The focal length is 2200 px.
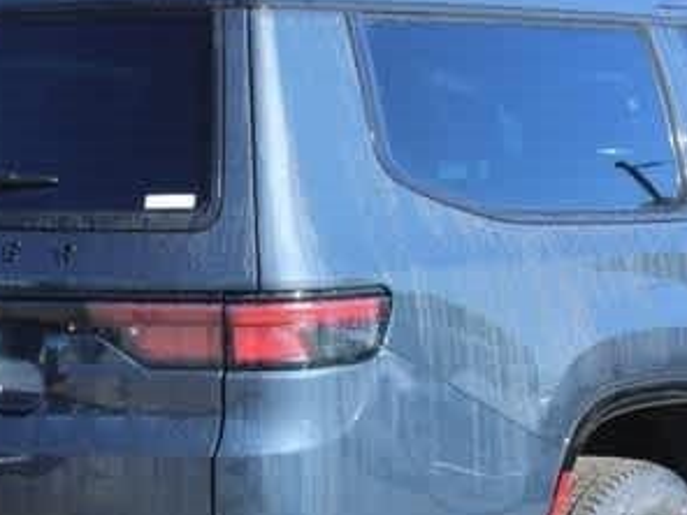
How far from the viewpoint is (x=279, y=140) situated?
14.7 feet

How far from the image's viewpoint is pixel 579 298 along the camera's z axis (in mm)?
4940

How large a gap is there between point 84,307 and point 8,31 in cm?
76

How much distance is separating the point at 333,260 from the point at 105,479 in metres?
0.63

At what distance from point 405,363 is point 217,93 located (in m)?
0.67

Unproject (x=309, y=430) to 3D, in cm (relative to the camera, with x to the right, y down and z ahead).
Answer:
(-7, 34, 436)

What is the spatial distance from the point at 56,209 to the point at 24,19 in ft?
1.66

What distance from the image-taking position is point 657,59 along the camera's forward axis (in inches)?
220

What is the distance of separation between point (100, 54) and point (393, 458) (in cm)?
107

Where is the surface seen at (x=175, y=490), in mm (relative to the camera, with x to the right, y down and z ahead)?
(-335, 464, 4354)

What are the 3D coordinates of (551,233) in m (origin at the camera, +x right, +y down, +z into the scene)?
(0.47, -0.05, 4.97)

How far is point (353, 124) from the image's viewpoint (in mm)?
4634

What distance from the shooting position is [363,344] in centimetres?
445

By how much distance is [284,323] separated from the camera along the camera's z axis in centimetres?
435

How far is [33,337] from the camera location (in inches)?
179

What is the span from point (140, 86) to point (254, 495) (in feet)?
3.04

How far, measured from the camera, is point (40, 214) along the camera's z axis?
15.1ft

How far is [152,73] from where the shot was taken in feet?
15.2
